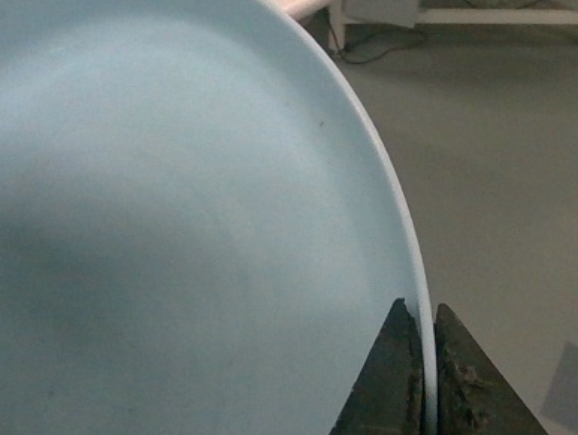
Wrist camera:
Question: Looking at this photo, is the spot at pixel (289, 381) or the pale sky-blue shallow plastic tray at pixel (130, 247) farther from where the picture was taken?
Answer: That's the pale sky-blue shallow plastic tray at pixel (130, 247).

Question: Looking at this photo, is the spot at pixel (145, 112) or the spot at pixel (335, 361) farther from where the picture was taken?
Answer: That's the spot at pixel (145, 112).

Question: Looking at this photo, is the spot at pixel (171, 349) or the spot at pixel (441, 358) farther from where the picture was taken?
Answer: That's the spot at pixel (171, 349).

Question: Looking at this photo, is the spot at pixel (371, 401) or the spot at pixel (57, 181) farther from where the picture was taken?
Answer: That's the spot at pixel (57, 181).

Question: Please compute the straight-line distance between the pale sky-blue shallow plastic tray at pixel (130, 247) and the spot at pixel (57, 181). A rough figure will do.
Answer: Somewhere around 1 inch.

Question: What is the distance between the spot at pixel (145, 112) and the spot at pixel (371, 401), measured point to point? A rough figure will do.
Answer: Close to 4 inches.

